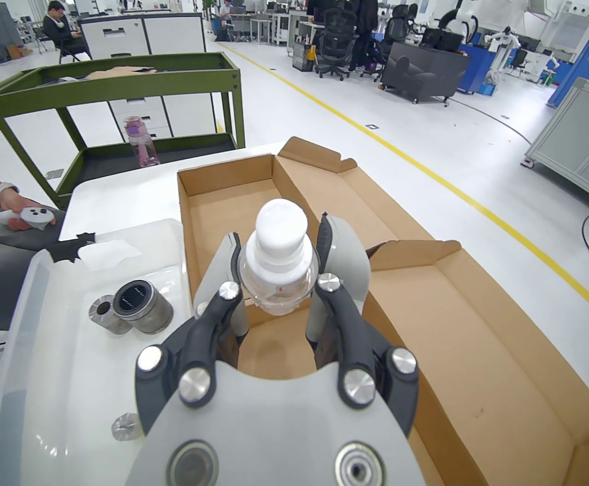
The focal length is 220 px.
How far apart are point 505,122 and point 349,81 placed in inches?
96.57

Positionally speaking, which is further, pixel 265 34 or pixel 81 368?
pixel 265 34

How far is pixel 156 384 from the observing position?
0.206 ft

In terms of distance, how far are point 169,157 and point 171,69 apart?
339 mm

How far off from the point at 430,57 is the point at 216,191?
11.922 ft

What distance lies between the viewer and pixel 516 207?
1531mm

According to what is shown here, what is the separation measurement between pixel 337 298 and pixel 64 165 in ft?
8.086

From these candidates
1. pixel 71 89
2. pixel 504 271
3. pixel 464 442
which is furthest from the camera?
pixel 504 271

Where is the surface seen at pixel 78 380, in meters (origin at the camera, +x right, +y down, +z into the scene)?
(-0.274, 0.194, 0.266)

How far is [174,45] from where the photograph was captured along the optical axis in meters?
1.444

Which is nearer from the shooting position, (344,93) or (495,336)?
(495,336)

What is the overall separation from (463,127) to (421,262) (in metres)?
3.237

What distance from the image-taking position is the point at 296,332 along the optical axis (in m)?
0.314

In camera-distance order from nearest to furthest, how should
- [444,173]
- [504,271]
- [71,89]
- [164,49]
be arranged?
[71,89] < [504,271] < [164,49] < [444,173]

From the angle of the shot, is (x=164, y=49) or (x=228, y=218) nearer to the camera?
(x=228, y=218)

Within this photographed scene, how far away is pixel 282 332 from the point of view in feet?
1.027

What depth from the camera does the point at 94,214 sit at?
0.467 meters

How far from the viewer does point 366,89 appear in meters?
3.344

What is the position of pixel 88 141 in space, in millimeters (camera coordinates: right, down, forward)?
(-1837, -854, 1942)

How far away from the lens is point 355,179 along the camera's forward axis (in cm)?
58.8

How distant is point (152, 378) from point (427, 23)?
4.654 m

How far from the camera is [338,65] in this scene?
3694mm

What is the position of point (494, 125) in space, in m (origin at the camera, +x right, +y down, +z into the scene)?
(2.817, -1.460, 2.740)
